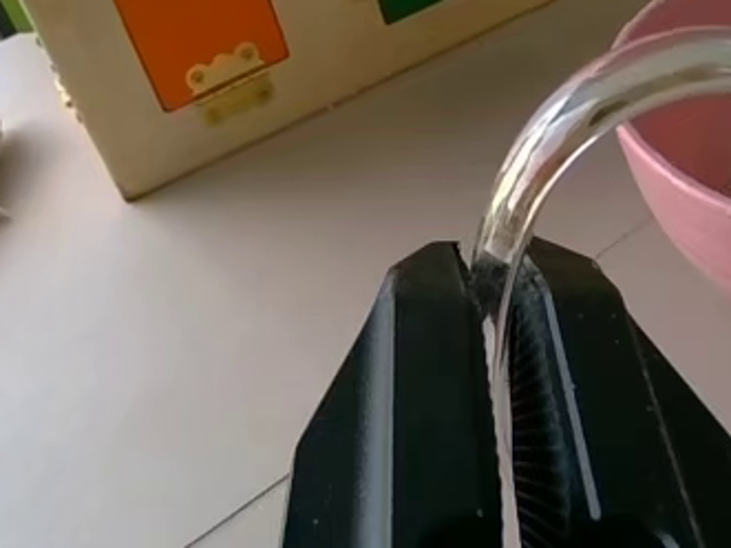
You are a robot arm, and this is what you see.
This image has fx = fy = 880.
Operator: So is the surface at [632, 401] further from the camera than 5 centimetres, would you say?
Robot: Yes
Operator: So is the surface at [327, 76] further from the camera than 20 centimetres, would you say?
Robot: Yes
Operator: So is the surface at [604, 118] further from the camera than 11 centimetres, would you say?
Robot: No
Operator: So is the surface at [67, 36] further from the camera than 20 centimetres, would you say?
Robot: Yes
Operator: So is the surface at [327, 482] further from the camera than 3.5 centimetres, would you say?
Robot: Yes
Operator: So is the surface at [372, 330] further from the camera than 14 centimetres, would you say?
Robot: No
